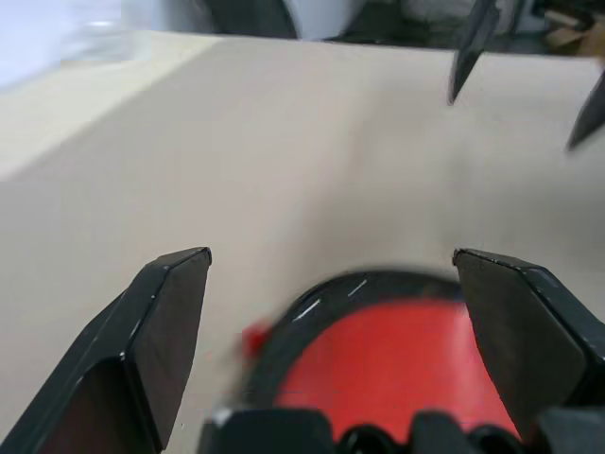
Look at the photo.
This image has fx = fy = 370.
1. How much distance separates the camera from the point at column 353, row 165?
The estimated depth of the point at column 353, row 165 from the camera is 341 millimetres.
2. How much distance separates the camera from the point at column 272, row 333?
The estimated depth of the point at column 272, row 333 from the camera is 210 millimetres.
3. How much distance separates the camera from the point at column 315, row 220?
The estimated depth of the point at column 315, row 220 from the camera is 291 millimetres.
